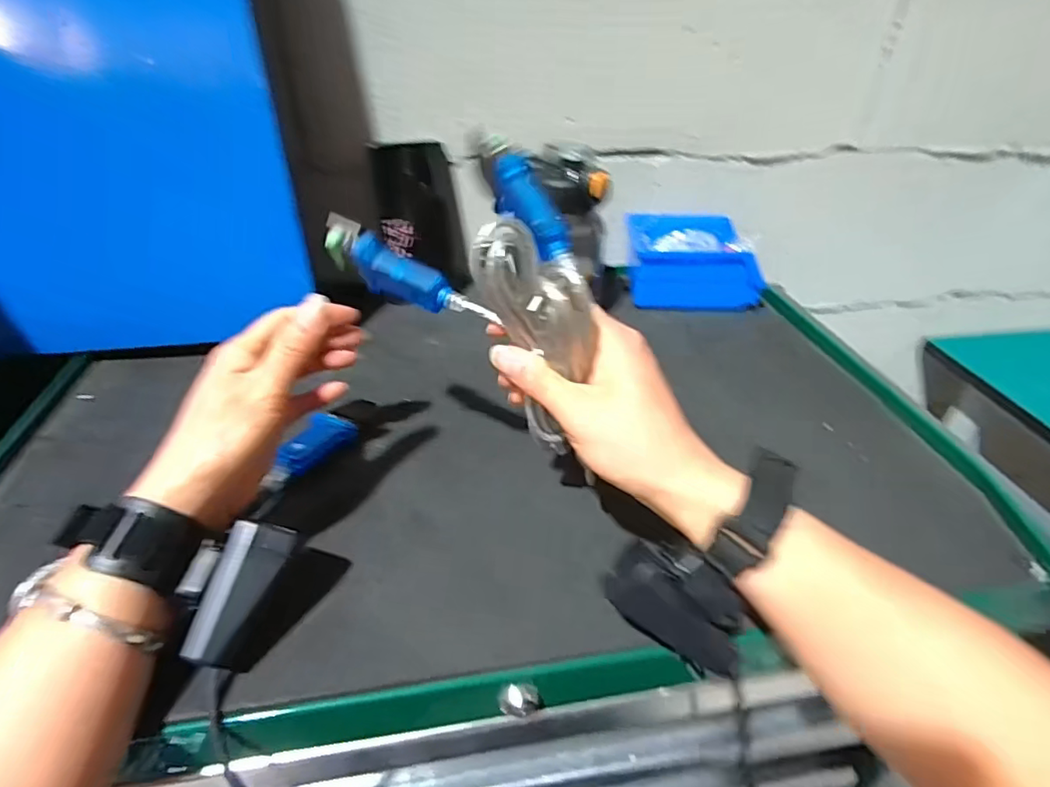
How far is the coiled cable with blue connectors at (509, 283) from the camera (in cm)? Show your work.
Edges: (326, 230), (567, 441)
Actual span ≈ 18.4 cm
Span in the image = √((567 − 326)² + (441 − 230)²) = 320 px
Focal length ≈ 570 px
Depth = focal length × actual span / span in the image = 570 × 18.4 / 320 = 32.8 cm
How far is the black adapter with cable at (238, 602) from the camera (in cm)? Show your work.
Edges: (270, 523), (199, 666)
Actual span ≈ 8.1 cm
Span in the image = √((270 − 199)² + (666 − 523)²) = 160 px
Depth = focal length × actual span / span in the image = 570 × 8.1 / 160 = 28.9 cm
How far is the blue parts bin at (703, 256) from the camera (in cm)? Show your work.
Edges: (629, 261), (758, 261)
Actual span ≈ 14.3 cm
Span in the image = 758 − 629 = 129 px
Depth = focal length × actual span / span in the image = 570 × 14.3 / 129 = 63.2 cm
